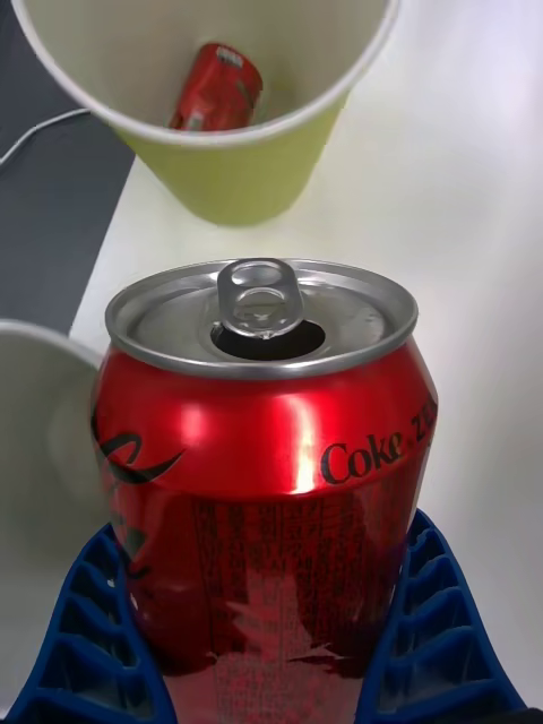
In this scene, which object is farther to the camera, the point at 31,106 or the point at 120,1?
the point at 31,106

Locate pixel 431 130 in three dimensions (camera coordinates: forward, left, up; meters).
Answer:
(0.468, -0.171, 0.248)

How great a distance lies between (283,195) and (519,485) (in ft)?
1.255

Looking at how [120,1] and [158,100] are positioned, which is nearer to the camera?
[120,1]

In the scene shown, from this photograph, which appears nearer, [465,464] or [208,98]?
[208,98]

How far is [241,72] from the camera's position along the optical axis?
0.383m

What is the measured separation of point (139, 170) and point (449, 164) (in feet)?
1.071

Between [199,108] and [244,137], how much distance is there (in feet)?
0.600

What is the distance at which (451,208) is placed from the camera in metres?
0.468

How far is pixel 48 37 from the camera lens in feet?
0.785

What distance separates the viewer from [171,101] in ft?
1.305

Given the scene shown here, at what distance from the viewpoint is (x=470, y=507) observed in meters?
0.465

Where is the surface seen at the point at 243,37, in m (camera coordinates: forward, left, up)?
(0.389, 0.023, 0.288)

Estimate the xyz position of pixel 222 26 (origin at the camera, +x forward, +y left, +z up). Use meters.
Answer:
(0.380, 0.041, 0.292)

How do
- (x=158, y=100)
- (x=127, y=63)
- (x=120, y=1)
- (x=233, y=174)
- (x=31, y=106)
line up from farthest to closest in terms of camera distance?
(x=31, y=106)
(x=158, y=100)
(x=127, y=63)
(x=120, y=1)
(x=233, y=174)

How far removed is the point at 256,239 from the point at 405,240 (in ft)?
0.516

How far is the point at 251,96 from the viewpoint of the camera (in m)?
0.396

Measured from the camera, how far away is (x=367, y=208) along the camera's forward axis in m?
0.467

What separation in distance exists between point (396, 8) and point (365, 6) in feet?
0.189

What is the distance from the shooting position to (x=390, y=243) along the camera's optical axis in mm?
467

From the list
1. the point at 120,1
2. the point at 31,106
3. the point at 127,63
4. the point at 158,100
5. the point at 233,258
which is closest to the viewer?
the point at 120,1

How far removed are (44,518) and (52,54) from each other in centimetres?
34.9

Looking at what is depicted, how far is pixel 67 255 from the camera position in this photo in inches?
18.65
